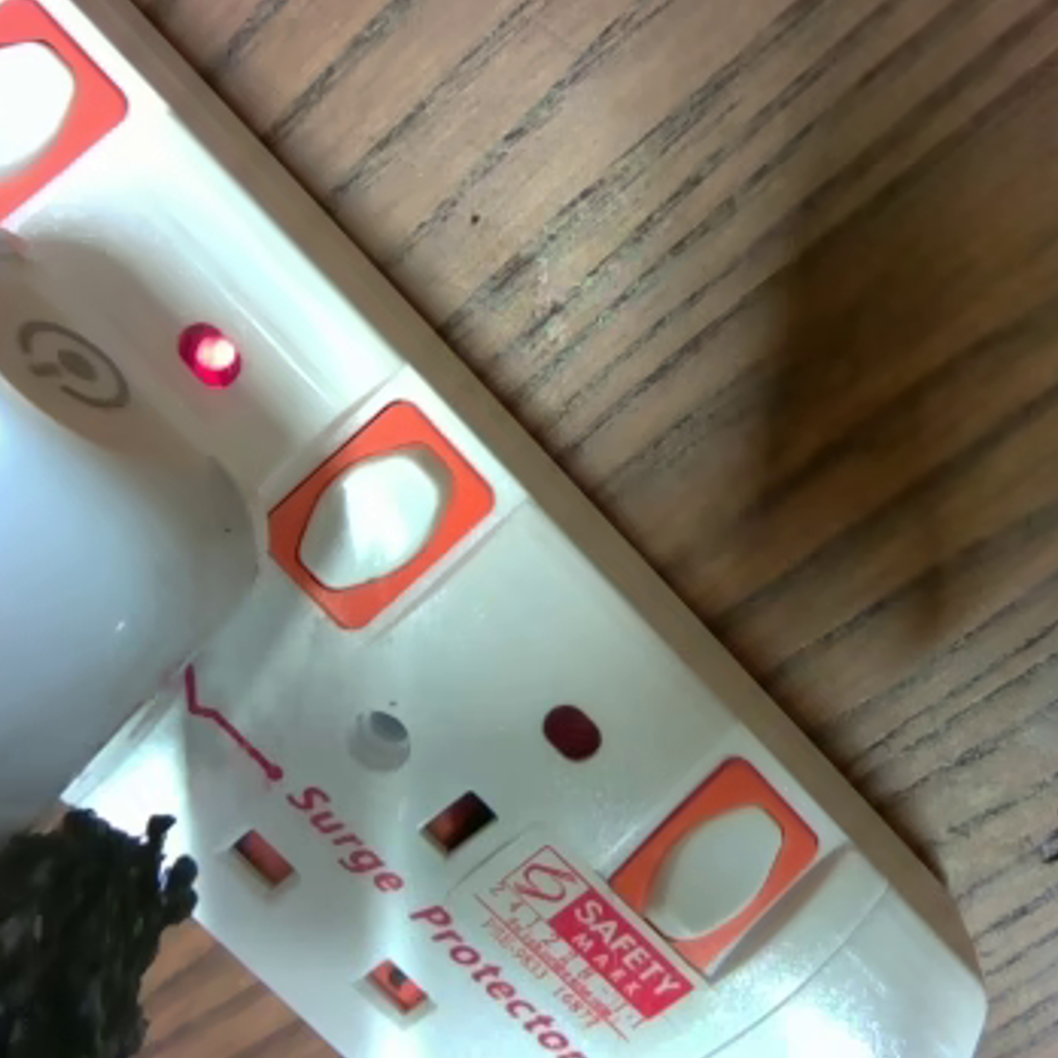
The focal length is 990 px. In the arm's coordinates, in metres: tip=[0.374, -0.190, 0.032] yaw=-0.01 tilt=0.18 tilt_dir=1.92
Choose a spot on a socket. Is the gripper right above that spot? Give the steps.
Socket: pixel (430, 791)
Spot straight below the gripper: (640, 791)
Offset right in the image ≈ -0.023 m
Offset up in the image ≈ 0.000 m
Image right, in the arm's axes = (cos(yaw), sin(yaw)) = (cos(-0.01), sin(-0.01)) = (1.000, -0.010)
Image up, in the arm's axes = (-sin(yaw), cos(yaw)) = (0.010, 1.000)
Move = offset right × image right + offset up × image up = -0.023 × (1.000, -0.010) + 0.000 × (0.010, 1.000) = (-0.023, 0.000) m
Target = tip + move = (0.374, -0.190) + (-0.023, 0.000) = (0.351, -0.190) m
Length of the move = √((-0.023)² + 0.000²) = 0.023 m
Lined up (within 0.02 m)? 0.023 ≥ 0.02, so no
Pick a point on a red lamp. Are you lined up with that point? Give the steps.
Red lamp: pixel (214, 357)
Spot straight below the gripper: (640, 791)
Offset right in the image ≈ -0.043 m
Offset up in the image ≈ 0.048 m
Image right, in the arm's axes = (cos(yaw), sin(yaw)) = (cos(-0.01), sin(-0.01)) = (1.000, -0.010)
Image up, in the arm's axes = (-sin(yaw), cos(yaw)) = (0.010, 1.000)
Move = offset right × image right + offset up × image up = -0.043 × (1.000, -0.010) + 0.048 × (0.010, 1.000) = (-0.043, 0.048) m
Target = tip + move = (0.374, -0.190) + (-0.043, 0.048) = (0.331, -0.142) m
Length of the move = √((-0.043)² + 0.048²) = 0.064 m
Lined up (within 0.02 m)? 0.064 ≥ 0.02, so no
